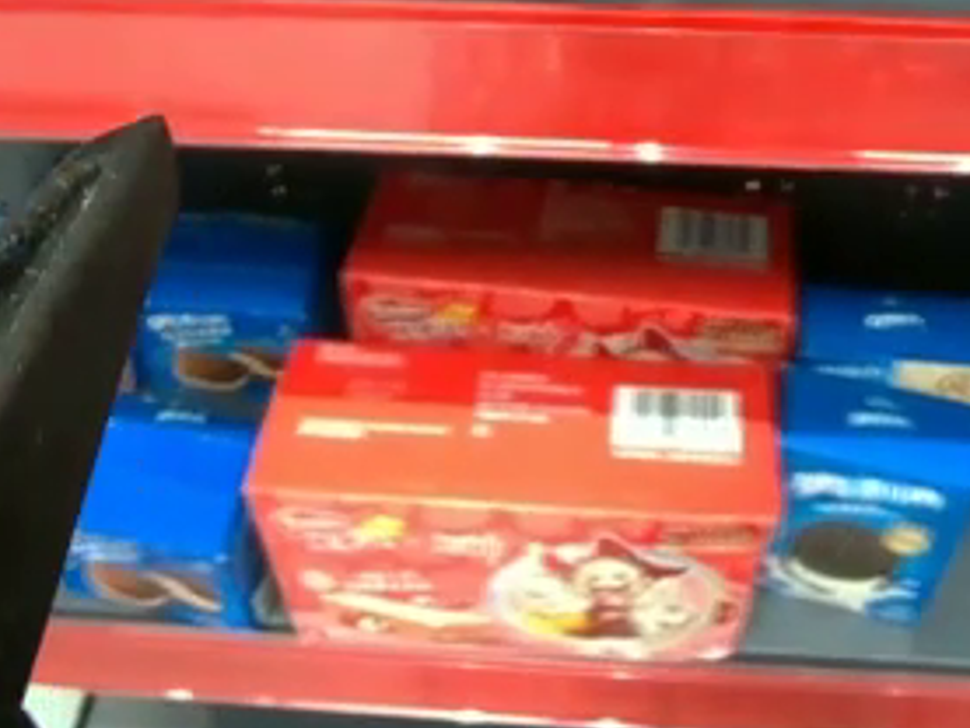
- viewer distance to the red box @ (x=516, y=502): 49.3 centimeters.
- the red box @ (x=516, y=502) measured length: 22.7 centimeters.
